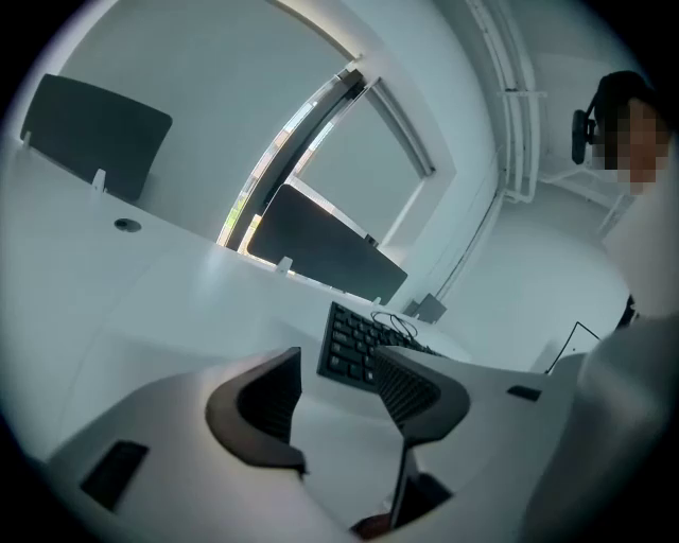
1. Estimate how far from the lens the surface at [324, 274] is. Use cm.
It's roughly 59.9 centimetres from the lens.
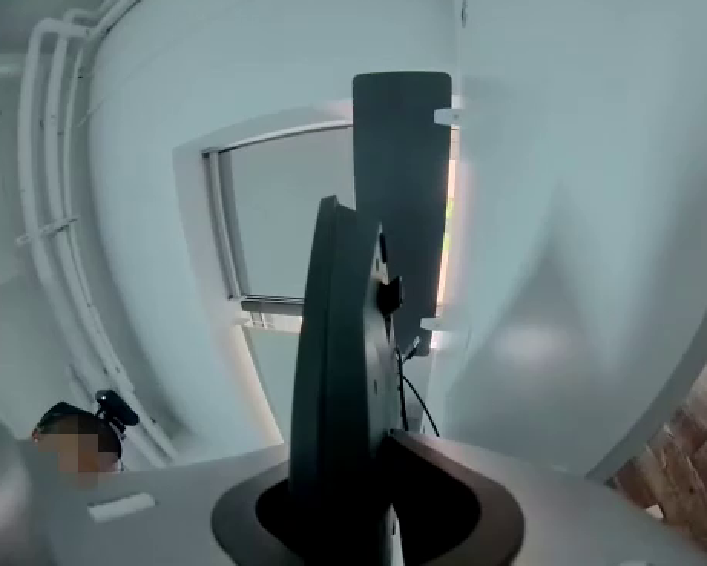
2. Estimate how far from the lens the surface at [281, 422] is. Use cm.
It's roughly 141.1 centimetres from the lens.
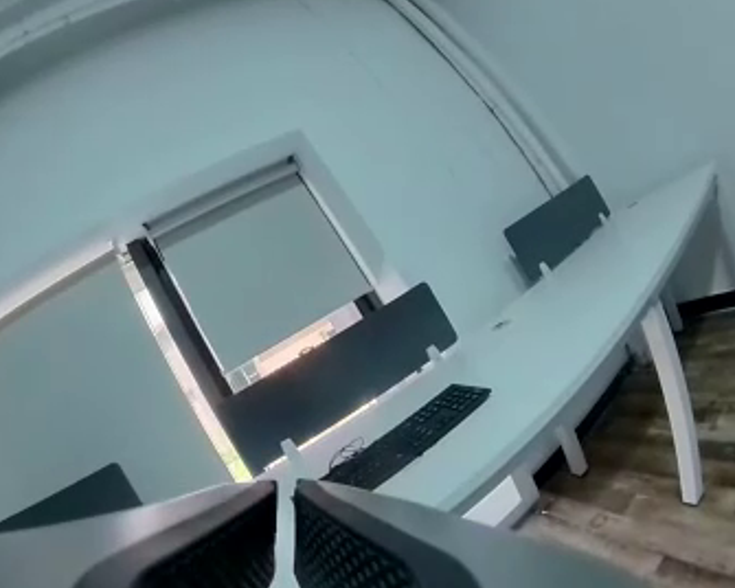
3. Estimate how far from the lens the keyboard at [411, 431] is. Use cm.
It's roughly 65.5 centimetres from the lens.
